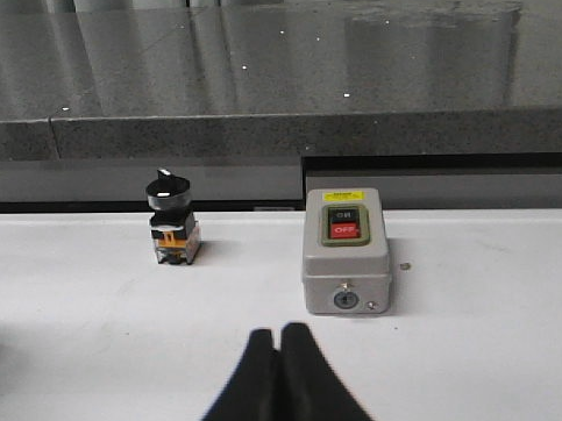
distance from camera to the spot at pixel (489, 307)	0.393 m
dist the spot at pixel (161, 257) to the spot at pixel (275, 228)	0.105 m
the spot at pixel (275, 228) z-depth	0.507 m
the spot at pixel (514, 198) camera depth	0.509 m
